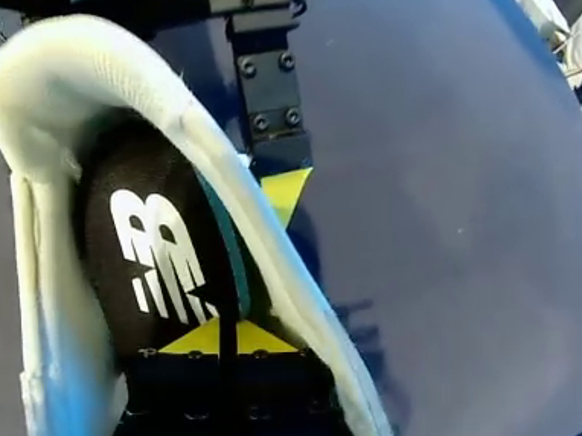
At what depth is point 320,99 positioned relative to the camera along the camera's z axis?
0.18m

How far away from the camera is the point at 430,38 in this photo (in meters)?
0.20

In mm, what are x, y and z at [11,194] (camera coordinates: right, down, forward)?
(-175, -12, 147)

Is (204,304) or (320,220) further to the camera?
(320,220)

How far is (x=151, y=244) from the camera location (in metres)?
0.10

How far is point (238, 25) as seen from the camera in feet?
0.28

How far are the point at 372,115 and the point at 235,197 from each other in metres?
0.14

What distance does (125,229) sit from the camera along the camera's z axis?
0.310 ft

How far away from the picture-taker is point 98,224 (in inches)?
3.60

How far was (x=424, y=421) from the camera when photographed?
0.15 metres

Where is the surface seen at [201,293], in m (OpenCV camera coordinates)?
(-0.029, 0.025, 0.102)

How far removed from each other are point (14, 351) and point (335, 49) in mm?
279

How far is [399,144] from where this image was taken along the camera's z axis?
0.18 metres

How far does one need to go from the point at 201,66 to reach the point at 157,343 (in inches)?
6.21

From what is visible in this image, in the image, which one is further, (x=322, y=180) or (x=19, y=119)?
(x=322, y=180)

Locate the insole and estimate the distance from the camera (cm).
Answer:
(150,256), 9.8 cm

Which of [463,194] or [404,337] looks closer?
[404,337]

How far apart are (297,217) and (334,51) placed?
0.11 m
